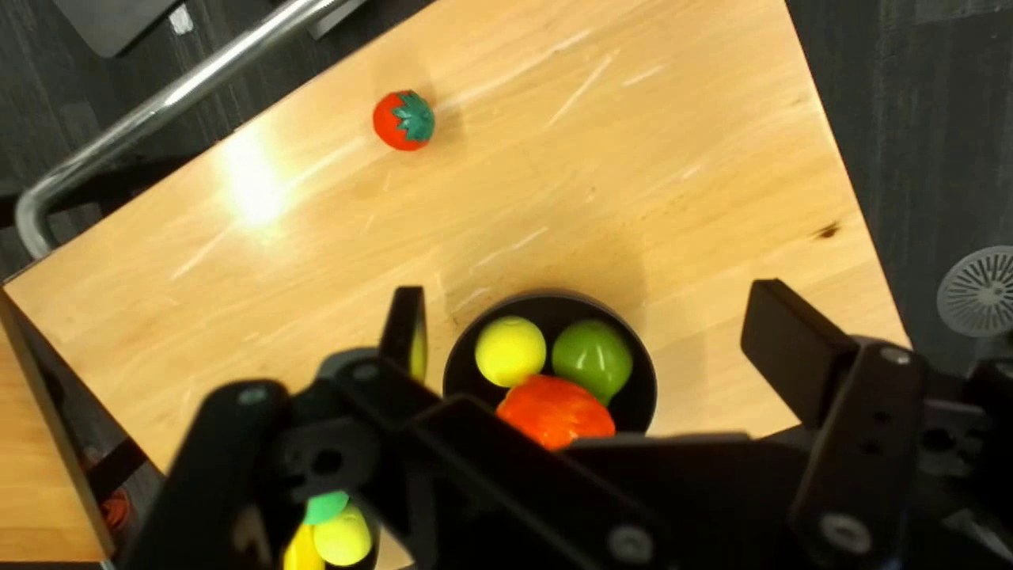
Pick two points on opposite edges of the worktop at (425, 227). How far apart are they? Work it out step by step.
Physical span ~ 69.9 cm
Edges: (59, 249), (857, 203)
Apparent span = sqrt((857 - 59)**2 + (249 - 203)**2) = 799 px
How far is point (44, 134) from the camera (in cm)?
137.6
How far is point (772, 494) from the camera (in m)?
0.08
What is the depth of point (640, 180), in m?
0.46
